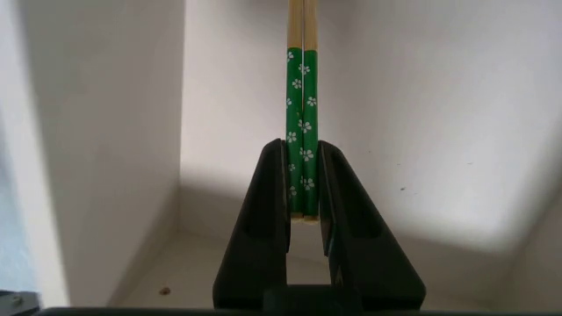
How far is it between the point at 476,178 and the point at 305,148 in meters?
0.20

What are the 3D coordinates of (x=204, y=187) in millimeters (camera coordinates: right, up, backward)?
(-75, -30, -284)

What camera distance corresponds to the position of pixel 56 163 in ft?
0.44

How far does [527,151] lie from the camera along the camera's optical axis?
234mm

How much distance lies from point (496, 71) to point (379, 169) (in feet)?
0.38

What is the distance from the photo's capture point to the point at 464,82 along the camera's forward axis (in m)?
0.22

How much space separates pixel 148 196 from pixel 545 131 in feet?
1.05

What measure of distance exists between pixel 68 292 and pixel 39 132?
9.8 cm

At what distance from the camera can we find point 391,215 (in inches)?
10.66

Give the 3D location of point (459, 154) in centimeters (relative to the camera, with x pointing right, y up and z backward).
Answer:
(15.2, 0.2, -24.2)

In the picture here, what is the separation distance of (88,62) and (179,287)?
0.626 feet

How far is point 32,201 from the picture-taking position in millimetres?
137

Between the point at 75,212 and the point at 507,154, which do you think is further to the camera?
the point at 507,154

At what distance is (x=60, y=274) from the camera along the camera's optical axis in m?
0.15

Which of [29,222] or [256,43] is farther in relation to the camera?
[256,43]

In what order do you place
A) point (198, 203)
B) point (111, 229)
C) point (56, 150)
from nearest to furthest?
point (56, 150) < point (111, 229) < point (198, 203)

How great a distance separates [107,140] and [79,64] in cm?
4.6

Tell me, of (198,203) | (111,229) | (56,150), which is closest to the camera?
(56,150)

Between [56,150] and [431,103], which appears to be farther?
[431,103]

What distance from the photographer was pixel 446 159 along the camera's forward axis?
245 mm

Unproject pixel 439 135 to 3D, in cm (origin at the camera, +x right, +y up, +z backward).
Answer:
(13.3, 1.8, -23.9)

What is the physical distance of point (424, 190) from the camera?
0.26 m

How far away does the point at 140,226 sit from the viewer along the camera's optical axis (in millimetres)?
226
